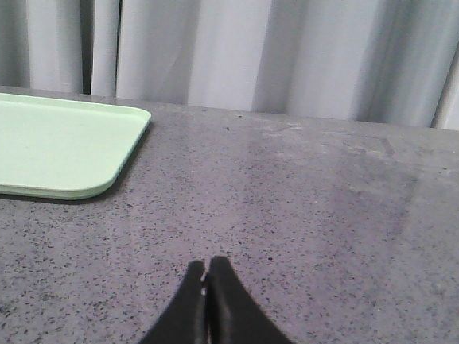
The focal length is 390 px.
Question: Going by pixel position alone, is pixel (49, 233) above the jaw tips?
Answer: Yes.

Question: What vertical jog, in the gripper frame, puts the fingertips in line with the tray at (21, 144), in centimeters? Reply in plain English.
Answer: The gripper's vertical error to the tray at (21, 144), expressed in its own frame, is 3.8 cm down.

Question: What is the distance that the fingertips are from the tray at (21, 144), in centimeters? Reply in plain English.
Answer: From the fingertips, the distance to the tray at (21, 144) comes to 36.1 cm.

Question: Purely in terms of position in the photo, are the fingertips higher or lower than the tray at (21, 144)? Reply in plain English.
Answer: The fingertips are lower in the photo.

